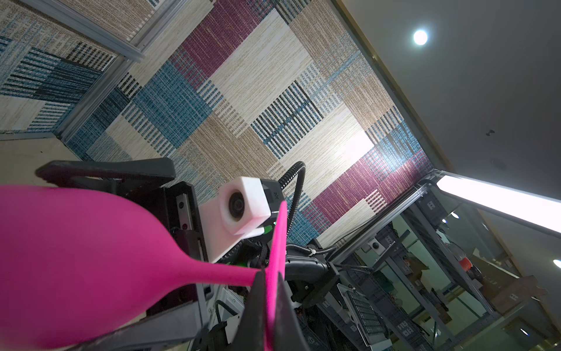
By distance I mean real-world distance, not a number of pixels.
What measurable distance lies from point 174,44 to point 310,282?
2.568 feet

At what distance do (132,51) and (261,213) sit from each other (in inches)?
27.50

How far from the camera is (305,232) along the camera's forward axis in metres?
0.80

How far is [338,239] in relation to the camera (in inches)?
31.97

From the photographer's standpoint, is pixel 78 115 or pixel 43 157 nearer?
pixel 43 157

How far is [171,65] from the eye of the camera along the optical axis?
0.67m

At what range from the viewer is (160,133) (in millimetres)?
714

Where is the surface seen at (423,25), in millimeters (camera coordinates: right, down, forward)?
(1331, -1161, 1684)

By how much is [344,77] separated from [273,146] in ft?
1.09

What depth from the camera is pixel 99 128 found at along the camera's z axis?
70.6 centimetres

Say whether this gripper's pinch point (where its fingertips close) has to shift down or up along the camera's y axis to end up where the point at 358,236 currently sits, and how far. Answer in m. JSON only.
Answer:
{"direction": "down", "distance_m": 0.200}

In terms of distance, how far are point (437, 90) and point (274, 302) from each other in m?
2.65

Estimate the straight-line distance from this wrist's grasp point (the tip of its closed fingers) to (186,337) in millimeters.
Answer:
82

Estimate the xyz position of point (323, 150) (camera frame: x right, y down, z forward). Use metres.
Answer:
(0.198, -0.068, 0.729)

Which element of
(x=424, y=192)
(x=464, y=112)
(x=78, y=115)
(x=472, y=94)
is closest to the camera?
(x=78, y=115)

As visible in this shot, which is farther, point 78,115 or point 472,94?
point 472,94

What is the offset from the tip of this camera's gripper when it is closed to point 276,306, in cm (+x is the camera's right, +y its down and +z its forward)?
(0.3, -0.6, -2.5)

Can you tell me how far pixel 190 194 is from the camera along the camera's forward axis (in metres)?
0.20

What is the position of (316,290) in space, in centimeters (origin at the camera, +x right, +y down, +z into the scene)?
(10.7, 25.8, 44.9)

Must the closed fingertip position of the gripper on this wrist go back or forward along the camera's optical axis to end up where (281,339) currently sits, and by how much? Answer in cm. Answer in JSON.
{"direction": "back", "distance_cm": 3.7}

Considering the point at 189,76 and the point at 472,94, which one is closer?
the point at 189,76

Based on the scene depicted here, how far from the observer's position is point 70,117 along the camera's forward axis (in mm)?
670

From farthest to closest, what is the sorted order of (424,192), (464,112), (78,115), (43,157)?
(464,112), (424,192), (78,115), (43,157)

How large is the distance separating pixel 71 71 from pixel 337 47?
0.81m

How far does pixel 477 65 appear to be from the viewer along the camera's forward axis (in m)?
1.54

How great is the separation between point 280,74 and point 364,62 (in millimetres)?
288

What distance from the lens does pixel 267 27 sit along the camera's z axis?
2.122 ft
